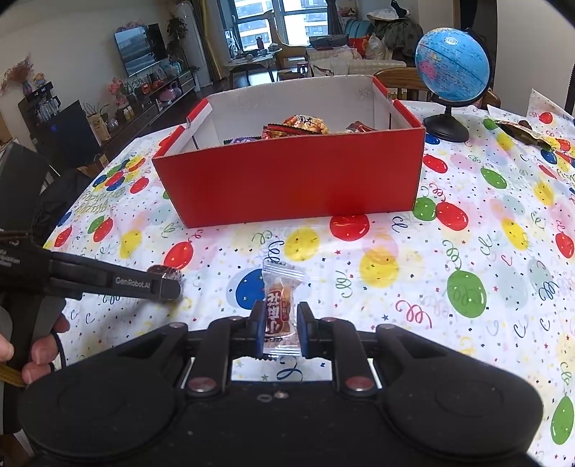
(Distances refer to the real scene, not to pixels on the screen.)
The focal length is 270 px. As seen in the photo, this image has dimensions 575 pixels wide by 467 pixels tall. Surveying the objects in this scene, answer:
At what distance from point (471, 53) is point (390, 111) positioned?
202 mm

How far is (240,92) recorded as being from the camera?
386 mm

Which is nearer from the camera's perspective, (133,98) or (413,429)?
(413,429)

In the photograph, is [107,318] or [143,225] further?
[143,225]

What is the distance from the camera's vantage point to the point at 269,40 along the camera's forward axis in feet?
11.993

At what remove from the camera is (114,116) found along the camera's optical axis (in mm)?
2433

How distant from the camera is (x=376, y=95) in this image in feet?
1.139

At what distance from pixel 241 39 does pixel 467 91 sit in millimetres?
4975

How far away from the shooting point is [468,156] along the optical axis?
0.349m

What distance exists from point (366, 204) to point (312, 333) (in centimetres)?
22.3

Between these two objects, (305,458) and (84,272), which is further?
(84,272)

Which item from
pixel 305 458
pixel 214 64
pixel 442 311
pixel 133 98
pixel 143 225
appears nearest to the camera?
pixel 305 458

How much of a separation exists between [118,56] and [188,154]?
3.708 metres

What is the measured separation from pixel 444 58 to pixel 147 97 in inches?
139.35

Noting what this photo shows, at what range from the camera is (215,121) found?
42.1 centimetres

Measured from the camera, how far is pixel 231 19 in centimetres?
348.8

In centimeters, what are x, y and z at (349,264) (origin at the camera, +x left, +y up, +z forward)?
(-6.6, -1.9, 25.7)

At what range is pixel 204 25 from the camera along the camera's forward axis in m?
3.308

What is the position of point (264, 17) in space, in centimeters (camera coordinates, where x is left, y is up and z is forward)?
(31.0, 395.6, 339.6)

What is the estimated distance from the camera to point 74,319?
260 mm

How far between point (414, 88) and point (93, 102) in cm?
311.4

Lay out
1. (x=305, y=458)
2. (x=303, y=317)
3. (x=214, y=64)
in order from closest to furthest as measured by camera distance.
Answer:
1. (x=305, y=458)
2. (x=303, y=317)
3. (x=214, y=64)

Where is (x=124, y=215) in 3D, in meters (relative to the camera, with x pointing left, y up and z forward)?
(0.256, 0.048, 0.381)
